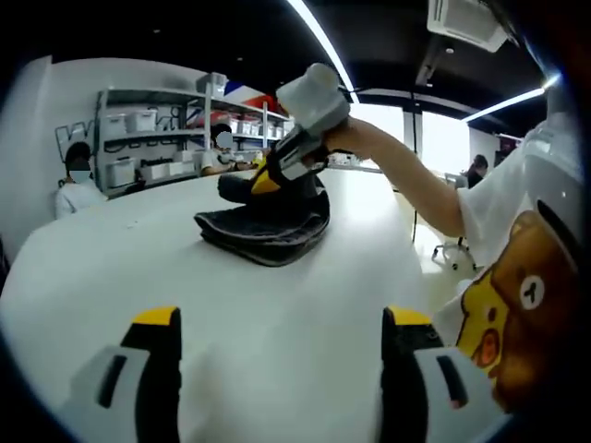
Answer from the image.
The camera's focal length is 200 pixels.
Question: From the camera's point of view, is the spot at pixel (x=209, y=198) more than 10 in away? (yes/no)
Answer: Yes

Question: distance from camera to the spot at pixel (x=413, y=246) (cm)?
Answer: 29.7 cm

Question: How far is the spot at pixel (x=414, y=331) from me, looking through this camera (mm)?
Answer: 67 mm

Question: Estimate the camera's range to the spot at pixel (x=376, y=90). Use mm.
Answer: 4170 mm

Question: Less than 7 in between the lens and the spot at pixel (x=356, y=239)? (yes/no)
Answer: No

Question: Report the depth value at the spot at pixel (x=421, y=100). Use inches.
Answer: 149.6 in

